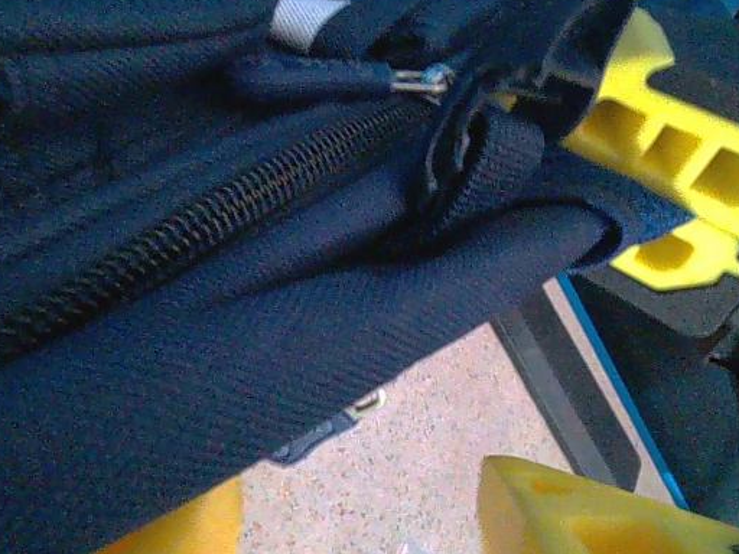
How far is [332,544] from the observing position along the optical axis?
26.2cm

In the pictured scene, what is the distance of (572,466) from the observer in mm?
449

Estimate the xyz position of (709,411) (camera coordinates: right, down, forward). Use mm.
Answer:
(350, 139, 586)

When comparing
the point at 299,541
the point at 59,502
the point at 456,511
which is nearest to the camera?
the point at 59,502

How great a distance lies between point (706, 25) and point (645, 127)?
0.038m

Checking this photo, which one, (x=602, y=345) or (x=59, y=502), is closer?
(x=59, y=502)

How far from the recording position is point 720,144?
0.352 ft

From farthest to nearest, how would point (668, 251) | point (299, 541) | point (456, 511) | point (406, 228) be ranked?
point (456, 511) > point (299, 541) > point (668, 251) > point (406, 228)

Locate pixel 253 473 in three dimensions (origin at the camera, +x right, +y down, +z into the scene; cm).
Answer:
(-5.2, 8.8, 24.8)

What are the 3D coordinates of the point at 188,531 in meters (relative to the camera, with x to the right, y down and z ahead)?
(-0.022, 0.031, 0.068)

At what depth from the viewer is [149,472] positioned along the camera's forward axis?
5.8cm

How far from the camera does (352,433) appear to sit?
0.301m

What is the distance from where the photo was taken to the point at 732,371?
157 mm

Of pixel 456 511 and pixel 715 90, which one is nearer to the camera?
pixel 715 90

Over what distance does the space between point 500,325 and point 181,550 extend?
404 millimetres

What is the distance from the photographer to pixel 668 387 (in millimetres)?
602

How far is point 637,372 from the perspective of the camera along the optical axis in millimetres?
616

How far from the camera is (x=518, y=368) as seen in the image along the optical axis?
0.449 m

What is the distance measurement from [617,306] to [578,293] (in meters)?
0.042

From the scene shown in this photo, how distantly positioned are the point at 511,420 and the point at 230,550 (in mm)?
355

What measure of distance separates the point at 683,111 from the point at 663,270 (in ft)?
0.117

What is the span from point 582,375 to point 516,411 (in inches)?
3.30

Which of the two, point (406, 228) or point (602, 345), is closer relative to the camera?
point (406, 228)
